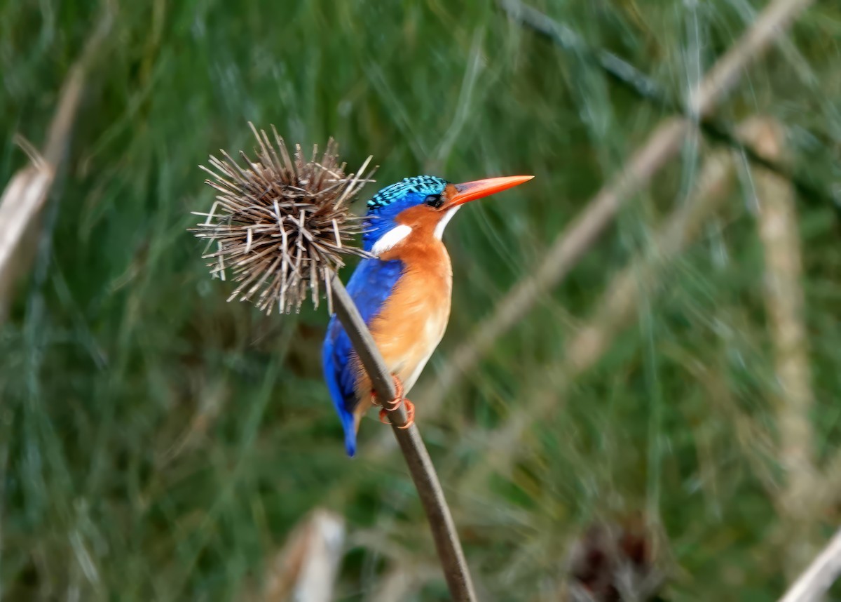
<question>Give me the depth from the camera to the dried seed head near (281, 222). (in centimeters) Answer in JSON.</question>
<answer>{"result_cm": 38.9}</answer>
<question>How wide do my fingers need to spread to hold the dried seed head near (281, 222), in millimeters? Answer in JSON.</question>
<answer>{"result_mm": 45}</answer>
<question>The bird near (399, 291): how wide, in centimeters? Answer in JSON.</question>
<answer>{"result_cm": 3.7}</answer>
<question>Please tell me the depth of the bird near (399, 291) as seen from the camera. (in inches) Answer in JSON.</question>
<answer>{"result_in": 22.1}</answer>
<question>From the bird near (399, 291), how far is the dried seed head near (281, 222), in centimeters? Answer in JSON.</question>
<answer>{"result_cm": 17.4}</answer>
